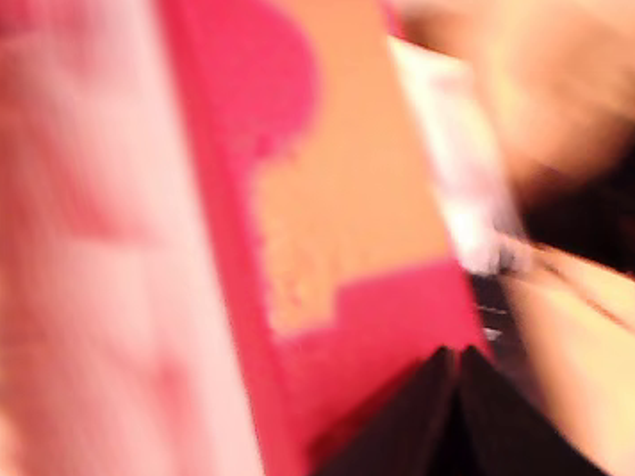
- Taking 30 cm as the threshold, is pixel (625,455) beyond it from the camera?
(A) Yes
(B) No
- (A) Yes
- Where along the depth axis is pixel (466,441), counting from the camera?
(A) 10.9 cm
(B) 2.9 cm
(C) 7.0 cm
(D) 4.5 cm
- (A) 10.9 cm
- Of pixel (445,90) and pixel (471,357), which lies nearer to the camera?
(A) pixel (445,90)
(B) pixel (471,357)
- (B) pixel (471,357)
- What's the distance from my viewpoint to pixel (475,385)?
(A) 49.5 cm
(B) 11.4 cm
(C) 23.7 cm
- (B) 11.4 cm
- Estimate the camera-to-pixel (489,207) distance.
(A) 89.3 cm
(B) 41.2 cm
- (B) 41.2 cm
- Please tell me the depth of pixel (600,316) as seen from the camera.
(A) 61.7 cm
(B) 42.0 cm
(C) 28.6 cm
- (B) 42.0 cm
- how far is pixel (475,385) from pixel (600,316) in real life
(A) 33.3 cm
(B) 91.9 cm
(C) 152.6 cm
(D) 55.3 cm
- (A) 33.3 cm
